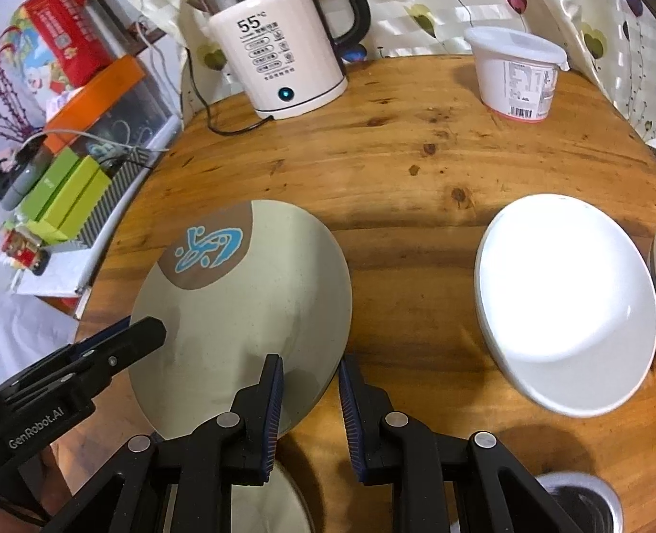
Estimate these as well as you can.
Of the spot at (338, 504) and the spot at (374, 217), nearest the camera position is the spot at (338, 504).
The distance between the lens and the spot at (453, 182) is twenty-two centimetres.
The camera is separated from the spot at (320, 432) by fifteen centimetres.
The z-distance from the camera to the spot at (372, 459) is six centimetres.
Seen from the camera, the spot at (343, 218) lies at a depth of twenty-three centimetres.
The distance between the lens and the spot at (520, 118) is twenty-four centimetres.
